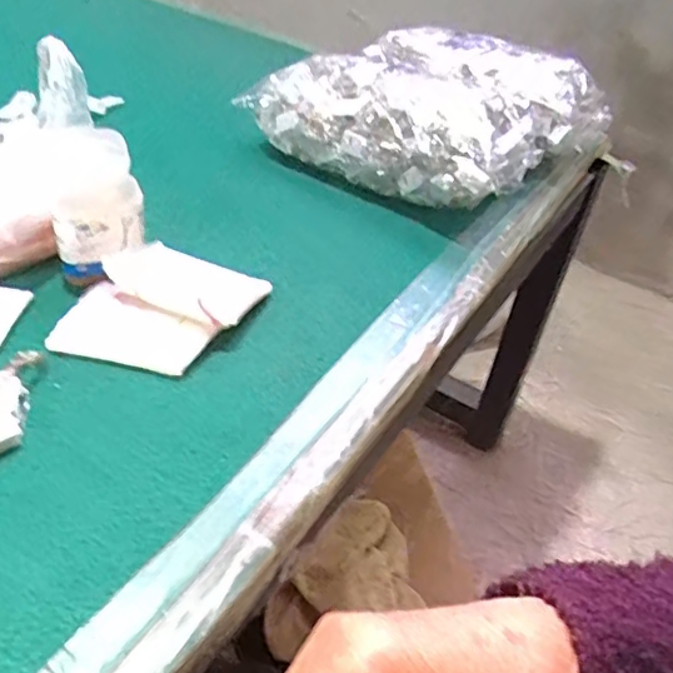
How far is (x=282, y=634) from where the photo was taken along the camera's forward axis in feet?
2.227

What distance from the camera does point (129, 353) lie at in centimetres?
48.3

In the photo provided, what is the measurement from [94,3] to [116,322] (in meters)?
0.838

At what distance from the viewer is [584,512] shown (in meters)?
1.174

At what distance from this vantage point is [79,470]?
40.4 cm

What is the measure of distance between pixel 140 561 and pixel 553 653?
228 mm

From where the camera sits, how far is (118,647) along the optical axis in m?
0.334

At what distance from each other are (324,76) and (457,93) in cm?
14.5

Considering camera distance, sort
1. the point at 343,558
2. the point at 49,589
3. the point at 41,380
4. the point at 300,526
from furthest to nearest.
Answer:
1. the point at 343,558
2. the point at 41,380
3. the point at 300,526
4. the point at 49,589

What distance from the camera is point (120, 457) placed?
41.5cm

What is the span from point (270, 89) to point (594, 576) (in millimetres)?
591

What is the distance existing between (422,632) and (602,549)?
3.359 feet

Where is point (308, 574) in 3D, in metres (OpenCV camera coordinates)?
(-0.028, 0.237, 0.694)

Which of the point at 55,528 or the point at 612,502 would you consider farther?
the point at 612,502

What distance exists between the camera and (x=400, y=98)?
651mm

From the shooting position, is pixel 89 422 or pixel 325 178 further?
pixel 325 178

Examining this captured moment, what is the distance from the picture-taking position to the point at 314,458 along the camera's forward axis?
0.437 meters

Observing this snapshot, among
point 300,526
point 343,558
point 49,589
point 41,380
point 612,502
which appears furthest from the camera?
point 612,502

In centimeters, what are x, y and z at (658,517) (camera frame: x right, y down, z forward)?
(54.6, 30.6, 118.1)

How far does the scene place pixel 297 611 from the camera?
0.679m

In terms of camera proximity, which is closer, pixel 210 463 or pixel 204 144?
pixel 210 463

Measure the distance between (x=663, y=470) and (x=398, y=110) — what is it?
946 mm

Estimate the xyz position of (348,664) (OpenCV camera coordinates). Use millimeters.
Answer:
(4, 99, 209)
